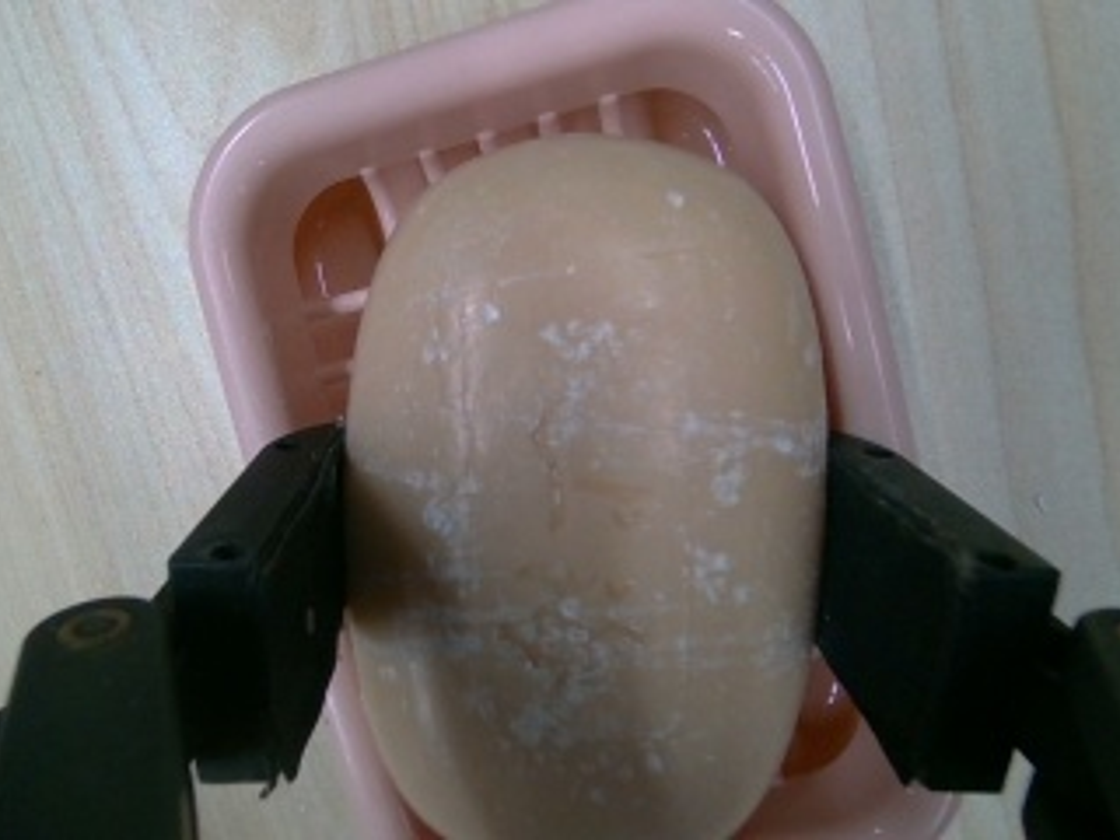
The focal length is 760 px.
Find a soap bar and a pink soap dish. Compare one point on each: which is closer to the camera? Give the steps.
Soap bar: at (586, 404), depth ≈ 7.2 cm
Pink soap dish: at (691, 75), depth ≈ 9.5 cm
Depths: 7.2 < 9.5
Closer to the camera: soap bar
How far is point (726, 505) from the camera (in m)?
0.073
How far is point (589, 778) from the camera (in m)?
0.076
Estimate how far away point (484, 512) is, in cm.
7.4
